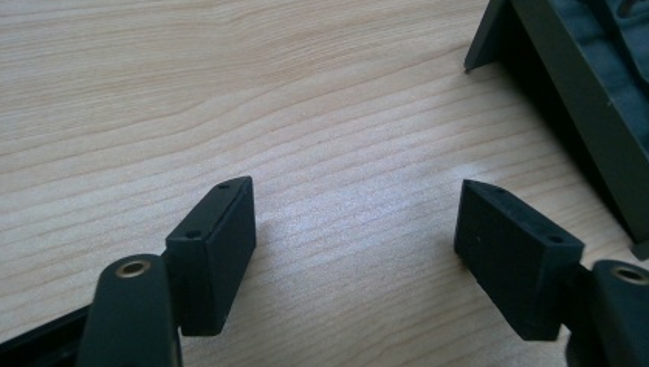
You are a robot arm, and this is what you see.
[INFO] pixel column 144, row 98 depth from viewpoint: 13.5 cm
[INFO] which farther pixel column 260, row 214 vs pixel column 398, row 25: Pixel column 398, row 25
[INFO] camera range to pixel column 366, row 188: 11.7 cm
[INFO] pixel column 75, row 65 z-depth: 14.4 cm
[INFO] pixel column 635, row 45 z distance from camera: 10.5 cm
